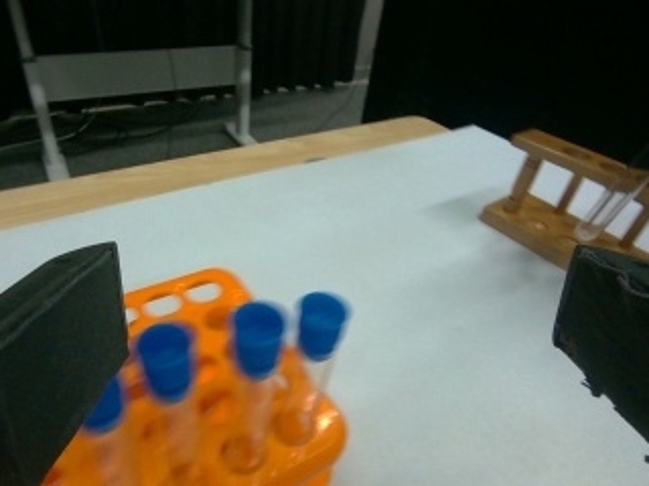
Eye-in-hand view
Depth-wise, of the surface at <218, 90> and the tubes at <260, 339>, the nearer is the tubes at <260, 339>.
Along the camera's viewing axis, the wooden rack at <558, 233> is 1.3 ft out.
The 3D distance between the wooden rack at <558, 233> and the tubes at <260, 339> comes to 1.2 ft.
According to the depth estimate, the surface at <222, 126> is 6.5 ft from the camera.
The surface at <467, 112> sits 4.2 ft from the camera.
